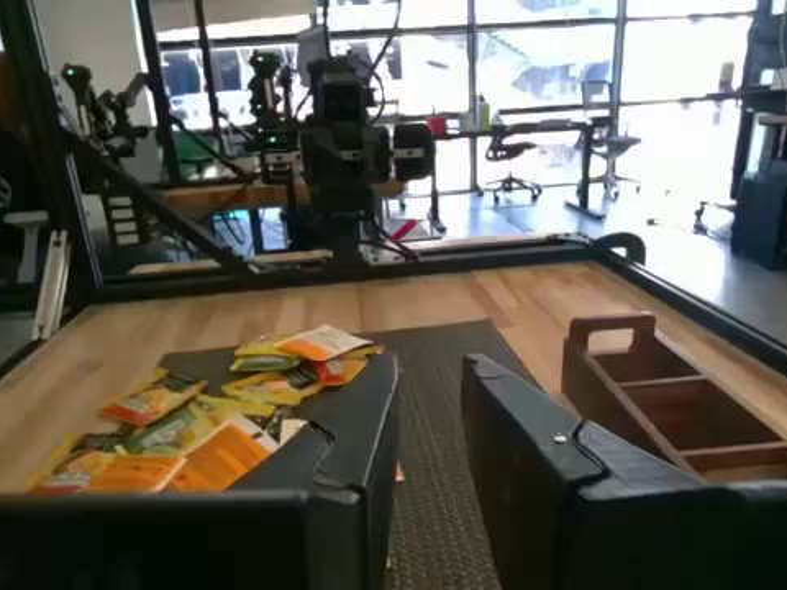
Say whether the long dark brown wooden tray at column 671, row 394 is less than 190 mm from the pincer tips. True or false?
Answer: false
